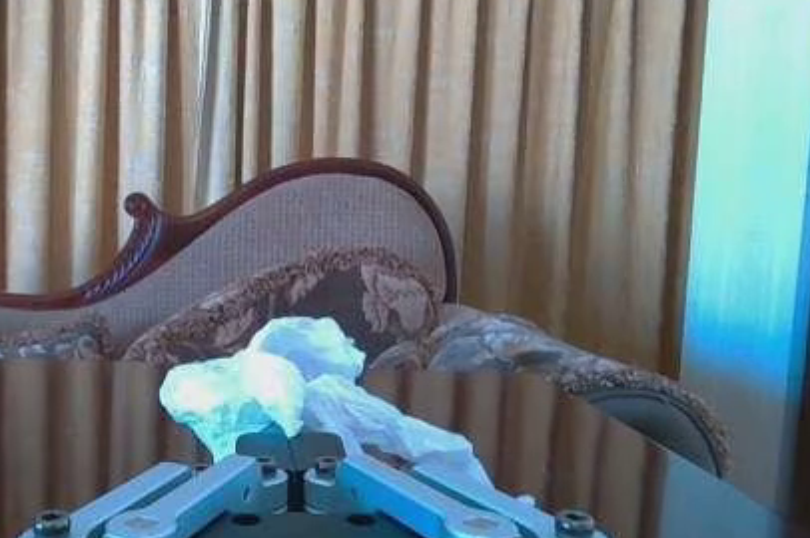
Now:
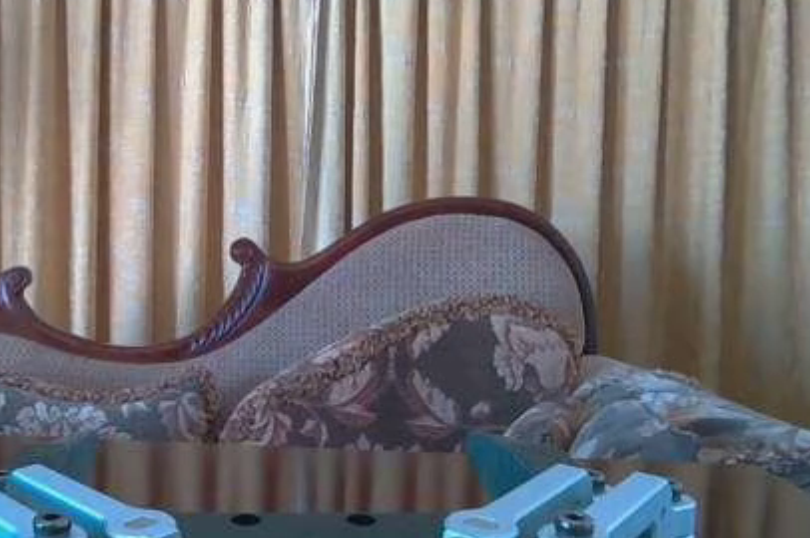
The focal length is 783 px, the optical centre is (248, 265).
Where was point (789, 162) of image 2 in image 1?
[629, 135]
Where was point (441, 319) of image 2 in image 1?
[317, 269]
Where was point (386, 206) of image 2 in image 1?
[273, 164]
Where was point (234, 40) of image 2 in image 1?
[131, 0]
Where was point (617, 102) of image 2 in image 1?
[485, 75]
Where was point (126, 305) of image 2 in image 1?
[22, 255]
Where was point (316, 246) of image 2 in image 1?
[206, 200]
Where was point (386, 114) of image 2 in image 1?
[275, 78]
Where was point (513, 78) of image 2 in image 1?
[393, 48]
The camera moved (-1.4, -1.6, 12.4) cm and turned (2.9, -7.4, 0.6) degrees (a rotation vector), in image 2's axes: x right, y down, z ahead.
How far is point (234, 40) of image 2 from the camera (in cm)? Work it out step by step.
Match in image 1: (131, 0)
Lens distortion: small
With the camera's turn undone = (131, 0) rotated by (-2.9, 7.4, -0.6) degrees = (232, 47)
Shift in y = 47 − 40 = 7 px, too small to triangulate
Estimated depth ≈ 233.6 cm
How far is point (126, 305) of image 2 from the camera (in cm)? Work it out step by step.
Match in image 1: (22, 255)
Lens distortion: small
With the camera's turn undone = (22, 255) rotated by (-2.9, 7.4, -0.6) degrees = (128, 296)
Shift in y = 296 − 305 = -9 px, too small to triangulate
Estimated depth ≈ 238.4 cm
